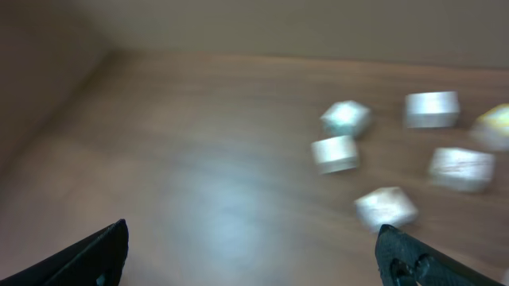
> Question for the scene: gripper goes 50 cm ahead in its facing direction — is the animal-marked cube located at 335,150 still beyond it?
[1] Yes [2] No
2
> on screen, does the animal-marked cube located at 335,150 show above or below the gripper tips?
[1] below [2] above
2
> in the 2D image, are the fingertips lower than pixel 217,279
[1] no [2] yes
1
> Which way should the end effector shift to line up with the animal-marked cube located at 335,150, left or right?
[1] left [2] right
2
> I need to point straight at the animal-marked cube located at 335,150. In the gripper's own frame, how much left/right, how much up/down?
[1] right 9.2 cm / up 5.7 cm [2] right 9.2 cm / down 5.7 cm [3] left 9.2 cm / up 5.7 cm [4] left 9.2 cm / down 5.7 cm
2
